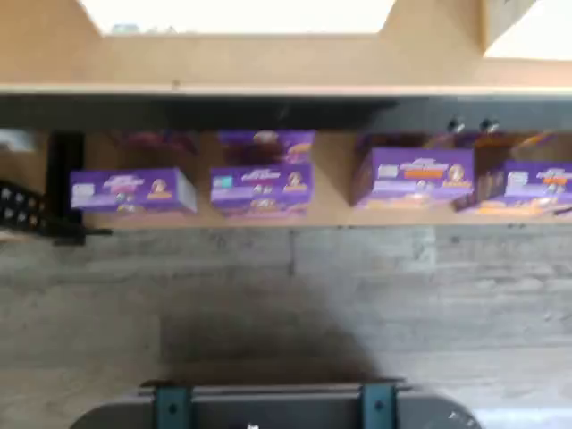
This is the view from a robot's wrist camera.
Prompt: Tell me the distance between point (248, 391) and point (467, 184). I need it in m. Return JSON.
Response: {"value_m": 0.399}

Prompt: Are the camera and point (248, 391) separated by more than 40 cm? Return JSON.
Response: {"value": true}

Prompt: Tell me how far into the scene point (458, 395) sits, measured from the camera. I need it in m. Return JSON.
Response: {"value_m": 0.981}

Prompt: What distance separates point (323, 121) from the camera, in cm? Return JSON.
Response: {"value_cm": 32.7}

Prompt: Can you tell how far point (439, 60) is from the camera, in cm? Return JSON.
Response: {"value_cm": 28.3}

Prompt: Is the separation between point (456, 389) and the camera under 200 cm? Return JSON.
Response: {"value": true}

